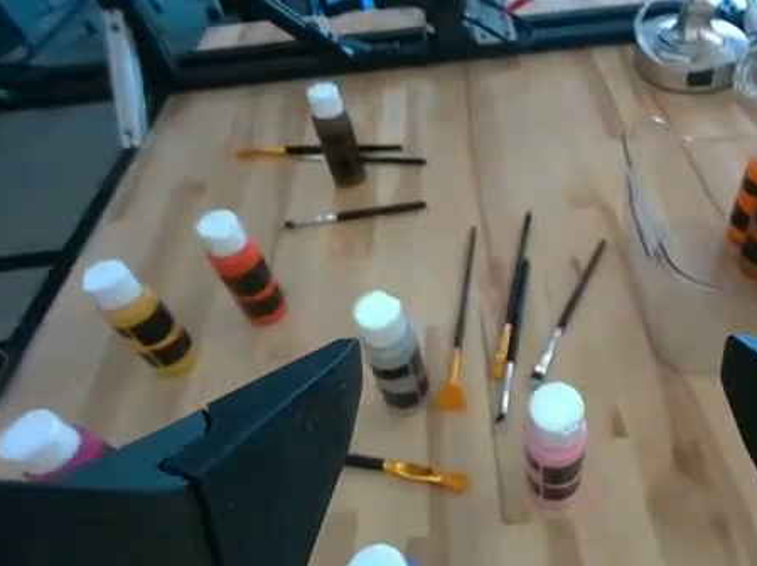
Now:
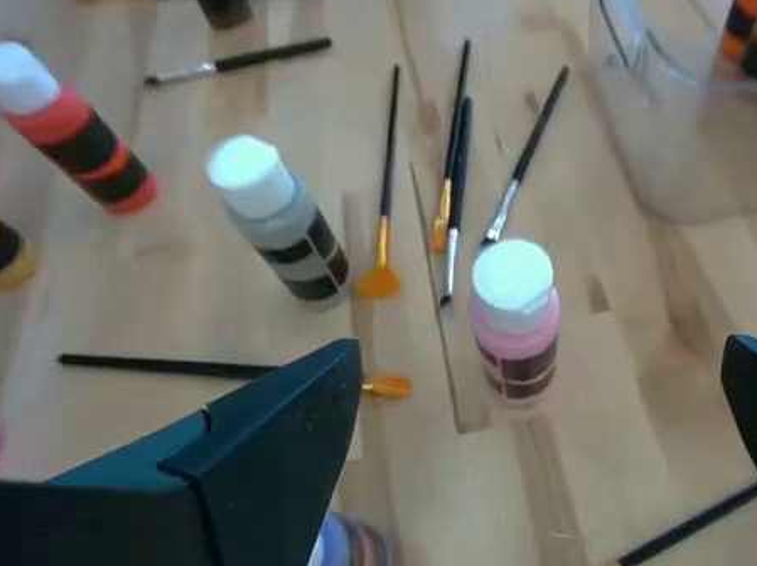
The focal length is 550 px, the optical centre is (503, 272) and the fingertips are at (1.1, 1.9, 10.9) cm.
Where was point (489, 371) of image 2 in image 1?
[531, 476]
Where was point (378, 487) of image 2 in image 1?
[440, 563]
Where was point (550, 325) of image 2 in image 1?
[579, 444]
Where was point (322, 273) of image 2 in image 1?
[412, 389]
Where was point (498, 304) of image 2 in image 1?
[542, 424]
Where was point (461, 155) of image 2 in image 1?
[519, 304]
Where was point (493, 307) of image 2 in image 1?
[538, 426]
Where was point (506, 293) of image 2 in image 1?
[549, 418]
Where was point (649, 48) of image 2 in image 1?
[662, 254]
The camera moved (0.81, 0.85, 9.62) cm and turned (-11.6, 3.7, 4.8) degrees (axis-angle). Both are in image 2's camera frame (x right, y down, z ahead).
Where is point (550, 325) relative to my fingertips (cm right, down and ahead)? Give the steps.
Same point in image 1: (579, 444)
Lens distortion: small
With the camera's turn undone = (579, 444) rotated by (11.6, -3.7, -4.8) degrees = (550, 322)
Disparity in y = 322 - 325 = -3 px, too small to triangulate
Depth ~ 19.1 cm
Right of the camera = (x - centre x) * depth / focal length = (550 - 503) * 19.1 / 550 = 1.6 cm
Down from the camera = (y - centre y) * depth / focal length = (325 - 272) * 19.1 / 550 = 1.8 cm
From the fingertips = (right, down, depth) - fingertips = (1.6, 1.8, 19.1) - (1.1, 1.9, 10.9) = (0.5, -0.1, 8.2) cm
Between the fingers? no
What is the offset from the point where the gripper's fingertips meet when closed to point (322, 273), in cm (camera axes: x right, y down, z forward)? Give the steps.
Same point in image 1: (412, 389)
Lens distortion: small
With the camera's turn undone = (412, 389) rotated by (11.6, -3.7, -4.8) degrees = (383, 285)
Disparity in x = 383 - 322 = 61 px
Pixels from centre = 383 - 503 = -120 px
Depth = (focal length * move right - pixels from centre * move ahead) / disparity = (550 * 0.81 - (-120) * 9.62) / 61 = (445.5 - (-1154.4)) / 61 = 1599.9 / 61 = 26.2 cm
Right of the camera = (x - centre x) * depth / focal length = (322 - 503) * 26.2 / 550 = -8.6 cm
Down from the camera = (y - centre y) * depth / focal length = (273 - 272) * 26.2 / 550 = 0.0 cm
From the fingertips = (right, down, depth) - fingertips = (-8.6, 0.0, 26.2) - (1.1, 1.9, 10.9) = (-9.7, -1.9, 15.3) cm
Between the fingers? no
